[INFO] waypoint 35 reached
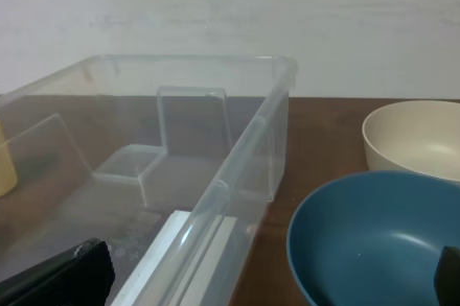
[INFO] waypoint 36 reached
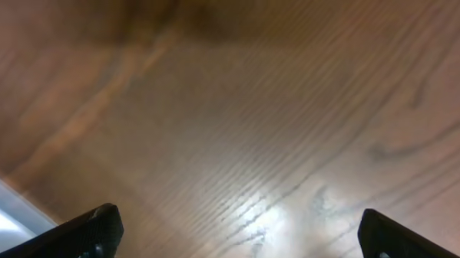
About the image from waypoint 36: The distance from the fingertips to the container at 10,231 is 25.0 cm.
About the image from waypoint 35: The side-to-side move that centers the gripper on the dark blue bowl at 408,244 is 12.2 cm to the right.
